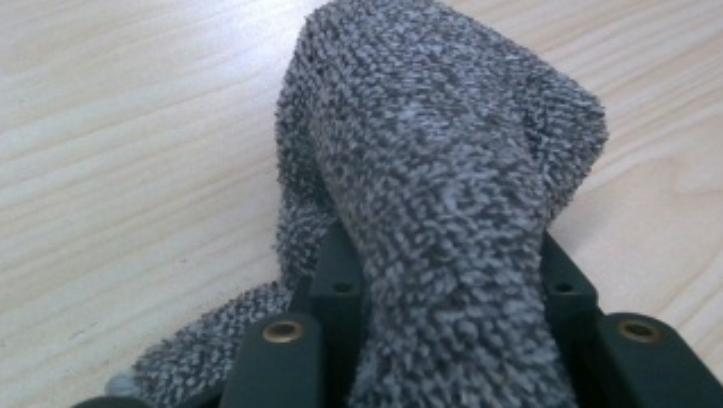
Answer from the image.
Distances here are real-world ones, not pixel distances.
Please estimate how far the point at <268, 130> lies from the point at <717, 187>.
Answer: 5.5 inches
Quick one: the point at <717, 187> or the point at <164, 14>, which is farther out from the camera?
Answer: The point at <164, 14>
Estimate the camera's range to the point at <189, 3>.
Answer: 7.7 inches
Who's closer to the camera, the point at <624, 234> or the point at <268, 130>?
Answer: The point at <624, 234>
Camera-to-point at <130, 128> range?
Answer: 6.3 inches
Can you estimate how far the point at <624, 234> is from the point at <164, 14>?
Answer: 7.0 inches
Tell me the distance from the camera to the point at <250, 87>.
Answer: 6.7 inches
